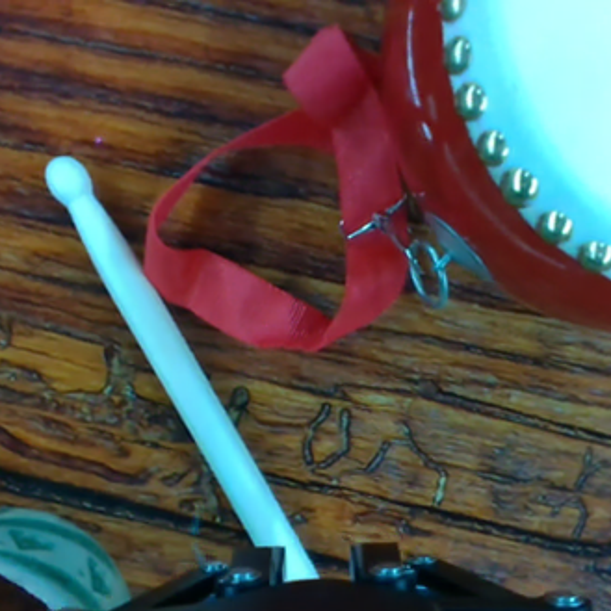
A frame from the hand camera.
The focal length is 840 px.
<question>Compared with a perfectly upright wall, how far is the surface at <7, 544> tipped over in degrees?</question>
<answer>1 degree</answer>
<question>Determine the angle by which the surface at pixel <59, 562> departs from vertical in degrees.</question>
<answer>1 degree</answer>
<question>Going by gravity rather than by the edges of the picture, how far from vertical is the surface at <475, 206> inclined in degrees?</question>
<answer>13 degrees</answer>
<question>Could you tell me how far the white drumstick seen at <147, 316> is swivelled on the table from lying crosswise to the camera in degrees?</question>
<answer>61 degrees</answer>
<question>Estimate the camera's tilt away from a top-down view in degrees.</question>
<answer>2 degrees</answer>
